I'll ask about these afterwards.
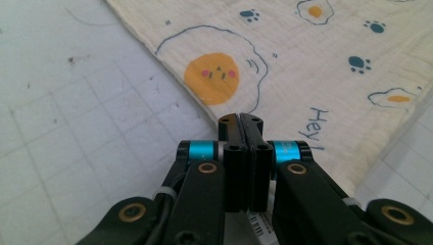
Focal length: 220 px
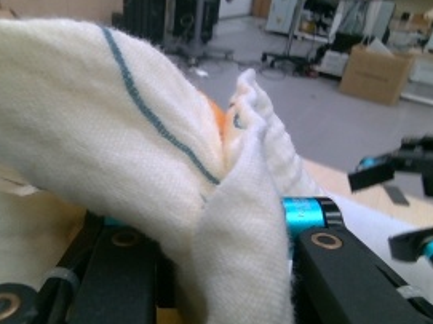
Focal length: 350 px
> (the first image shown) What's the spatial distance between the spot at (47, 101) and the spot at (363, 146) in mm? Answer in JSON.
{"answer_mm": 174}
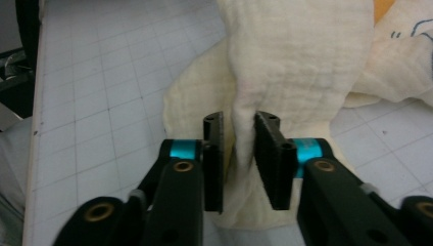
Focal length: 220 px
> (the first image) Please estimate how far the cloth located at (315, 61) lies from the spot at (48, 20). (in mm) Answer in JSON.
{"answer_mm": 187}
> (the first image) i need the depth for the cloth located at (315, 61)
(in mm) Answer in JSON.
{"answer_mm": 150}
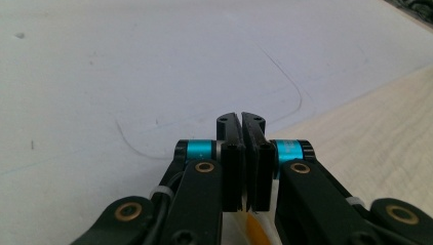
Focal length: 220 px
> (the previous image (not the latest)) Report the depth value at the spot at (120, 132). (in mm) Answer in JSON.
{"answer_mm": 141}
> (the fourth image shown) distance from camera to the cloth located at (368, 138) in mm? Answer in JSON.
{"answer_mm": 171}
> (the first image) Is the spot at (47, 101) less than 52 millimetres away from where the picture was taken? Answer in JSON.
{"answer": false}
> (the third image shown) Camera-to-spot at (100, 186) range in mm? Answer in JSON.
{"answer_mm": 124}
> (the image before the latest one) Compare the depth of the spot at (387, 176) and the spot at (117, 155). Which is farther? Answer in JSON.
{"answer": "spot at (117, 155)"}
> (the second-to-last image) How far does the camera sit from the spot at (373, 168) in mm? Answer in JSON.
{"answer_mm": 113}
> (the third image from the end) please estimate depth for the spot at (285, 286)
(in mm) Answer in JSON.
{"answer_mm": 65}
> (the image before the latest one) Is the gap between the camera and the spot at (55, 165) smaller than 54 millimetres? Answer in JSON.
{"answer": false}
